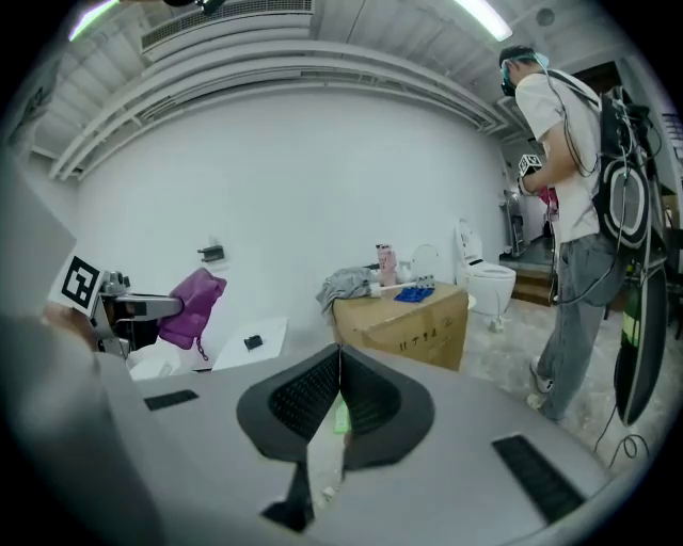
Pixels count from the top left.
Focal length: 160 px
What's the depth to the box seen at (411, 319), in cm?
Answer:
57 cm
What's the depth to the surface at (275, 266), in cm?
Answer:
116 cm
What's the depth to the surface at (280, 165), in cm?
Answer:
108 cm
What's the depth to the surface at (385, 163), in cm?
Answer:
131 cm
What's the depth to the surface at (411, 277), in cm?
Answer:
94 cm
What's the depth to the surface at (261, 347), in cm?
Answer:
76 cm
